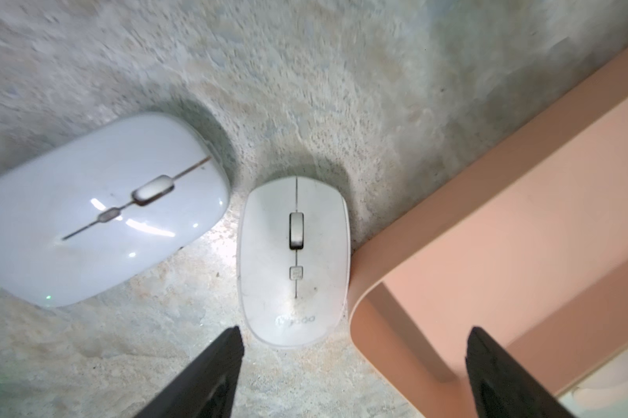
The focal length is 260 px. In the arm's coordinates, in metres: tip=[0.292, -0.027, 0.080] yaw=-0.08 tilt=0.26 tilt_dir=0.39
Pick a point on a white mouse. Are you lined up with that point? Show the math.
White mouse: pixel (293, 245)
Going straight down, the gripper lands at: (331, 255)
Error right in the image ≈ -0.019 m
Error up in the image ≈ 0.004 m
Image right, in the arm's axes = (cos(yaw), sin(yaw)) = (cos(-0.08), sin(-0.08)) = (0.997, -0.080)
Image up, in the arm's axes = (-sin(yaw), cos(yaw)) = (0.080, 0.997)
Move = error right × image right + error up × image up = -0.019 × (0.997, -0.080) + 0.004 × (0.080, 0.997) = (-0.019, 0.006) m
Target = tip + move = (0.292, -0.027) + (-0.019, 0.006) = (0.273, -0.021) m
Length of the move = √((-0.019)² + 0.006²) = 0.01992 m
Lined up (within 0.02 m)? 0.01992 < 0.02, so yes
